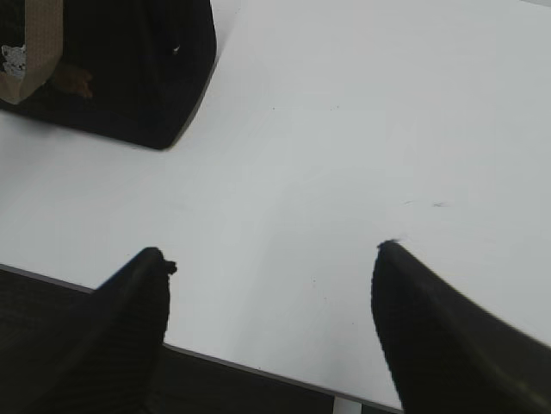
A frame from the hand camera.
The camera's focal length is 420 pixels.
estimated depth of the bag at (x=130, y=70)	14.1 inches
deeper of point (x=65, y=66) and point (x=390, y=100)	Point (x=390, y=100)
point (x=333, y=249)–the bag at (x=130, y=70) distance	9.0 inches
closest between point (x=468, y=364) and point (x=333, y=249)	Point (x=468, y=364)
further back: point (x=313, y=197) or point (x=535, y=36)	Point (x=535, y=36)
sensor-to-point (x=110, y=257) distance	13.9 inches
